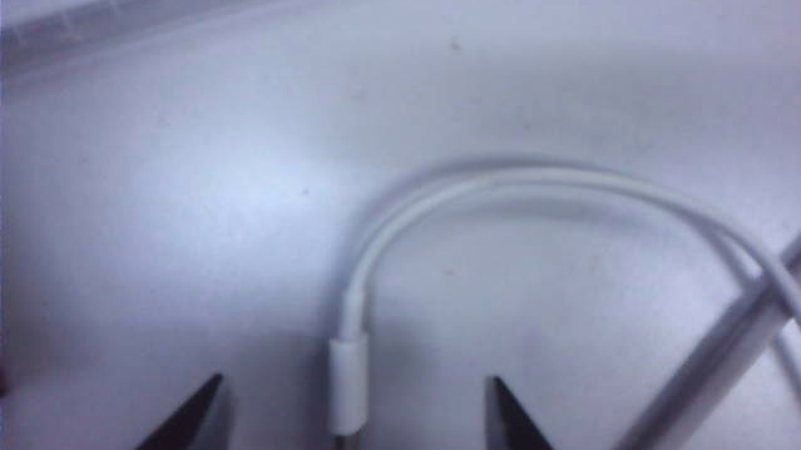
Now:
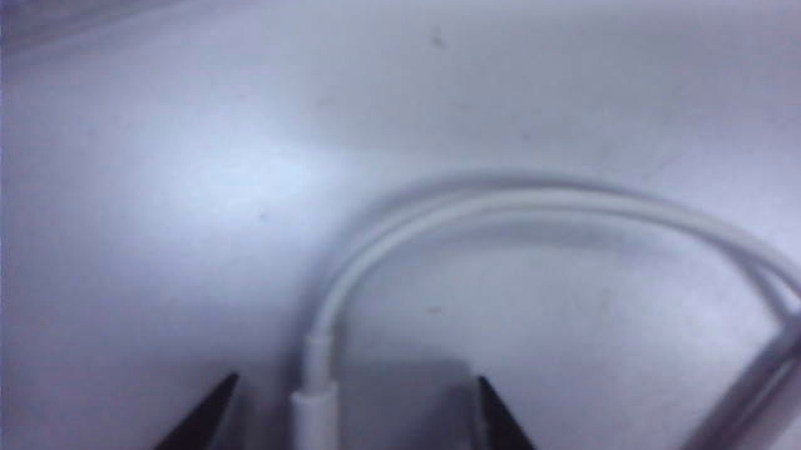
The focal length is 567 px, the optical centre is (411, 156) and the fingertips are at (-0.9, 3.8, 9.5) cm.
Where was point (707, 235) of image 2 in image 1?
[680, 208]
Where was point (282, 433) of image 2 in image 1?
[320, 376]
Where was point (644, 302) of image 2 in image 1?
[626, 266]
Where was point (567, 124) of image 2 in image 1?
[564, 116]
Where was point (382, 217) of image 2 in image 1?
[404, 194]
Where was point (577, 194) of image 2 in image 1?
[571, 174]
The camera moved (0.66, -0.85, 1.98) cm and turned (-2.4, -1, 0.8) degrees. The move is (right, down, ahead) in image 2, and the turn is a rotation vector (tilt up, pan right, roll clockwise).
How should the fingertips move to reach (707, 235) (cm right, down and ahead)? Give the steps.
Match in image 1: (680, 208)
Lens distortion: small
Without the rotation = (680, 208) rotated by (2.4, 1, -0.8) degrees = (692, 181)
Parallax in y = 181 - 235 = -54 px
Pixels from centre = 181 - 156 = 25 px
Depth = (focal length * move down - pixels from centre * move ahead) / parallax = (567 * (-0.85) - 25 * 1.98) / (-54) = (-481.95 - 49.5) / (-54) = -531.45 / (-54) = 9.8 cm
Right of the camera = (x - centre x) * depth / focal length = (707 - 411) * 9.8 / 567 = 5.1 cm
Down from the camera = (y - centre y) * depth / focal length = (235 - 156) * 9.8 / 567 = 1.4 cm
Offset = (right, down, depth) - fingertips = (5.1, 1.4, 9.8) - (-0.9, 3.8, 9.5) = (6.0, -2.4, 0.3) cm
Would closing now pinch that exact spot? no
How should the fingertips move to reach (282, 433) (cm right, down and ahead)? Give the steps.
Match in image 1: (320, 376)
Lens distortion: small
Without the rotation = (320, 376) rotated by (2.4, 1, -0.8) degrees = (334, 350)
Parallax in y = 350 - 433 = -83 px
Pixels from centre = 350 - 156 = 194 px
Depth = (focal length * move down - pixels from centre * move ahead) / parallax = (567 * (-0.85) - 194 * 1.98) / (-83) = (-481.95 - 384.12) / (-83) = -866.07 / (-83) = 10.4 cm
Right of the camera = (x - centre x) * depth / focal length = (282 - 411) * 10.4 / 567 = -2.4 cm
Down from the camera = (y - centre y) * depth / focal length = (433 - 156) * 10.4 / 567 = 5.1 cm
Offset = (right, down, depth) - fingertips = (-2.4, 5.1, 10.4) - (-0.9, 3.8, 9.5) = (-1.5, 1.3, 0.9) cm
Would closing now pinch that exact spot? maybe
